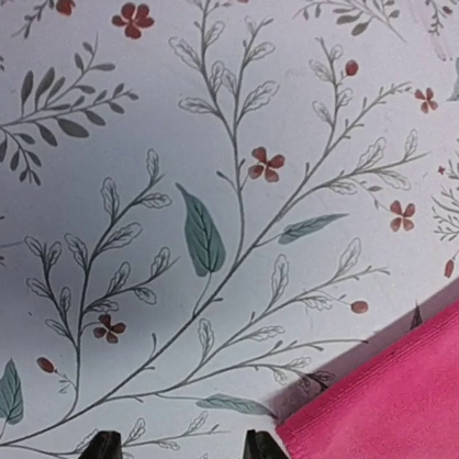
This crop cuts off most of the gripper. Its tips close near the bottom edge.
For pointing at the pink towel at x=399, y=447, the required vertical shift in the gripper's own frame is down.
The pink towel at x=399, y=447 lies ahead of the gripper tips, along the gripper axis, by 3cm.
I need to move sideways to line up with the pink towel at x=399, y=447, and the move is 10cm to the right.
